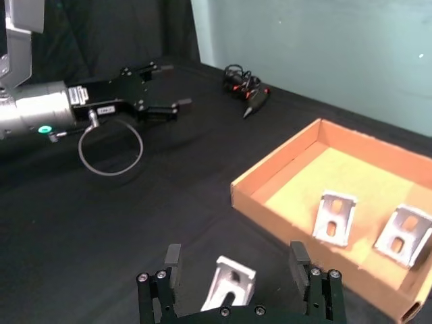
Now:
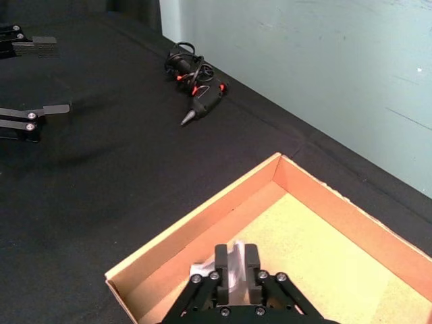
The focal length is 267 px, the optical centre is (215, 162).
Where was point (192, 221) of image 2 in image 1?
[272, 158]
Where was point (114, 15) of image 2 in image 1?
[170, 58]
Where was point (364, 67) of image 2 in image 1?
[375, 62]
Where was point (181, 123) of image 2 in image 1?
[243, 117]
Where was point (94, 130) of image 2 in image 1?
[186, 128]
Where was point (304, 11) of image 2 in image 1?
[317, 30]
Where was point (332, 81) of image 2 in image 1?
[350, 79]
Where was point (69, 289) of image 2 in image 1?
[205, 205]
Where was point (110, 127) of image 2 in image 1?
[196, 125]
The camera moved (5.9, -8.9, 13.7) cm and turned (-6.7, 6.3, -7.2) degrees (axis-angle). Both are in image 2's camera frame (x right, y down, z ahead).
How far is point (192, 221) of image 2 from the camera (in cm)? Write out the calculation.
Same point in image 1: (272, 158)
Lens distortion: small
Without the rotation = (272, 158) rotated by (6.7, -6.3, 7.2) degrees = (244, 132)
Parallax in y = 132 - 221 = -89 px
Pixels from centre = 132 - 162 = -30 px
Depth = (focal length * move down - pixels from centre * move ahead) / parallax = (267 * (-8.9) - (-30) * 13.7) / (-89) = (-2376.3 - (-411)) / (-89) = -1965.3 / (-89) = 22.1 cm
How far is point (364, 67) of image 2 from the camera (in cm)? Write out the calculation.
Same point in image 1: (375, 62)
Lens distortion: small
Without the rotation = (375, 62) rotated by (6.7, -6.3, 7.2) degrees = (356, 51)
Parallax in y = 51 - 67 = -16 px
Pixels from centre = 51 - 162 = -111 px
Depth = (focal length * move down - pixels from centre * move ahead) / parallax = (267 * (-8.9) - (-111) * 13.7) / (-16) = (-2376.3 - (-1520.7)) / (-16) = -855.6 / (-16) = 53.5 cm
